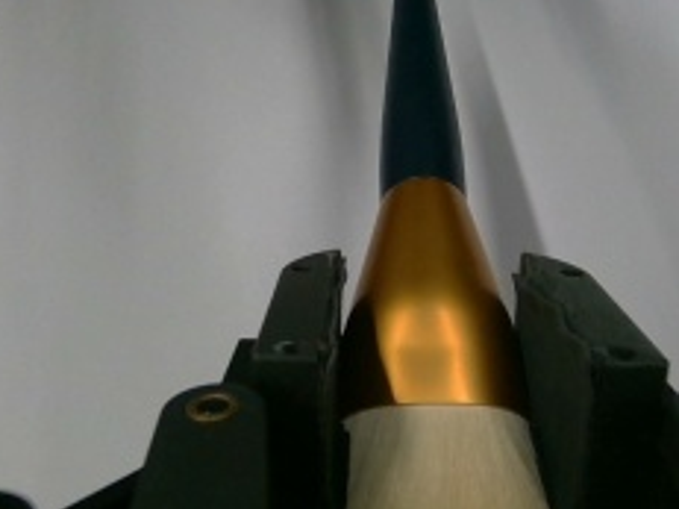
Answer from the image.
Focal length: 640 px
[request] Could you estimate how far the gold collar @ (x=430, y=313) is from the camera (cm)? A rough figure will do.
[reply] around 8 cm
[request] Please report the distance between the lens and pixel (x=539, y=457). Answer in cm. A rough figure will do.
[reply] around 7 cm
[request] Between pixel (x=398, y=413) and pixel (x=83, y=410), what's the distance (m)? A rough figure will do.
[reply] around 0.15 m
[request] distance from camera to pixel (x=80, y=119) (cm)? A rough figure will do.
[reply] around 24 cm
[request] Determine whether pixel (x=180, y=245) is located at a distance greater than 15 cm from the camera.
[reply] yep
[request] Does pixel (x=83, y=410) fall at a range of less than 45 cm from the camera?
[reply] yep
